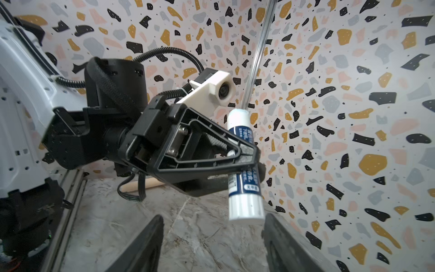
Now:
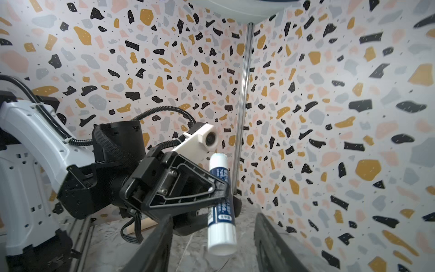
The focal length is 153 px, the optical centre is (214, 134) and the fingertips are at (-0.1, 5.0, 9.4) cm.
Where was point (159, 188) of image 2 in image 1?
[167, 148]
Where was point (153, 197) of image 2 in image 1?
[162, 159]
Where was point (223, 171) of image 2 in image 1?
[246, 131]
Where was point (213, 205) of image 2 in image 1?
[238, 172]
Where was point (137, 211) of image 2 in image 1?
[141, 171]
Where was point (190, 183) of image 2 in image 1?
[200, 143]
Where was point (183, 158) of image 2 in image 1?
[195, 113]
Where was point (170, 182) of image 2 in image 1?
[180, 141]
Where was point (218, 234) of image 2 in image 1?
[245, 206]
